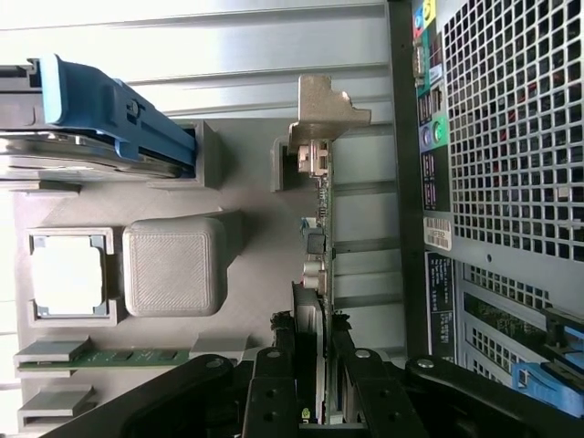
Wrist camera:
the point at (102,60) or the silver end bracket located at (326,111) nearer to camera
Looks like the silver end bracket located at (326,111).

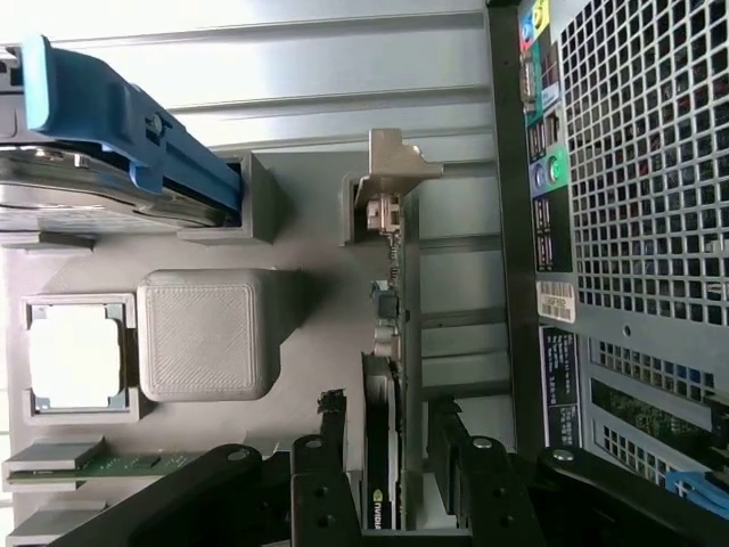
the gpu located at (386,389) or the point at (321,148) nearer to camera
Looks like the gpu located at (386,389).

